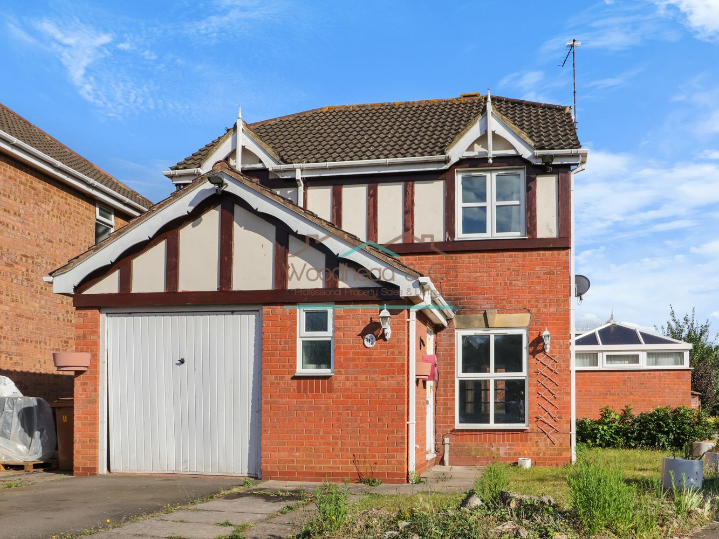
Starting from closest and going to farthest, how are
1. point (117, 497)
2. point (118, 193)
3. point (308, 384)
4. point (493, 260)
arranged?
1. point (117, 497)
2. point (308, 384)
3. point (493, 260)
4. point (118, 193)

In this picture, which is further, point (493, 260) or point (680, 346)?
point (680, 346)

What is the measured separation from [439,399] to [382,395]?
12.7 feet

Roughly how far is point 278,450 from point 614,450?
31.0 ft

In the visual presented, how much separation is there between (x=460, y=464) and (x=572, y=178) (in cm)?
616

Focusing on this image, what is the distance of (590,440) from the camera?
62.8 ft

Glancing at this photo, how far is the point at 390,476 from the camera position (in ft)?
39.1

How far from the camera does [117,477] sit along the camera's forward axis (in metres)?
12.7

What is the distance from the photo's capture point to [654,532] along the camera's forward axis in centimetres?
783

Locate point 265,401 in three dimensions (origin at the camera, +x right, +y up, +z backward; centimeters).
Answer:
(-152, -213, -1244)

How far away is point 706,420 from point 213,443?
10.9 m

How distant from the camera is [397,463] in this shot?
11892mm

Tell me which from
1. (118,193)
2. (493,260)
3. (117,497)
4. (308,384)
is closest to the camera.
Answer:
(117,497)

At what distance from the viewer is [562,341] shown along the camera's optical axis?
49.9 ft

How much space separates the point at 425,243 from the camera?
15.7 meters

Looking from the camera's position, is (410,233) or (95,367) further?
(410,233)

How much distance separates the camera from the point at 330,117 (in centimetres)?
1926

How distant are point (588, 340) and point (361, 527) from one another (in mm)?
17922

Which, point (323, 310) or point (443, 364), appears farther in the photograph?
point (443, 364)

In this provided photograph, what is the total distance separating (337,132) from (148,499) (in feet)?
33.2

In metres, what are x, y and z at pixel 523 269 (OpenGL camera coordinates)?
(3.30, 0.01, -15.41)

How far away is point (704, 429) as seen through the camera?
1852 cm

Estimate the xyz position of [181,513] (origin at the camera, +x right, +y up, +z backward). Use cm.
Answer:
(-212, -291, -919)
